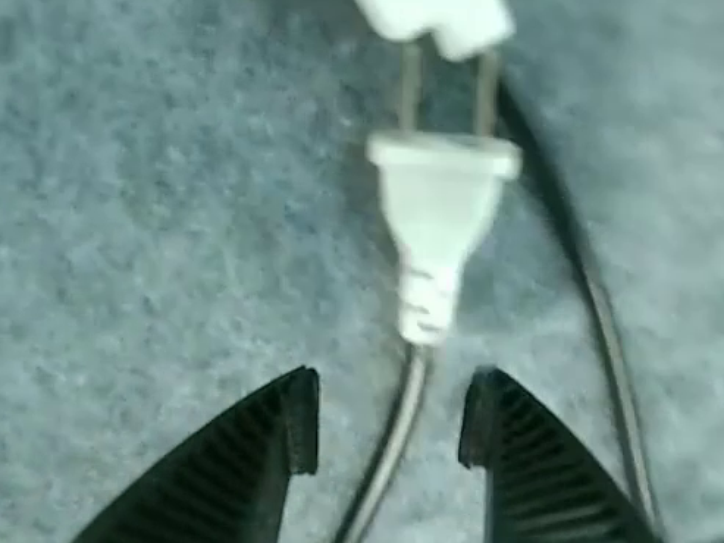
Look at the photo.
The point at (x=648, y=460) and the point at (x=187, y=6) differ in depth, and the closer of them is the point at (x=187, y=6).
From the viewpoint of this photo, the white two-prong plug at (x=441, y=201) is 0.11 m away.
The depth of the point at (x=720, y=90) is 0.12 m.
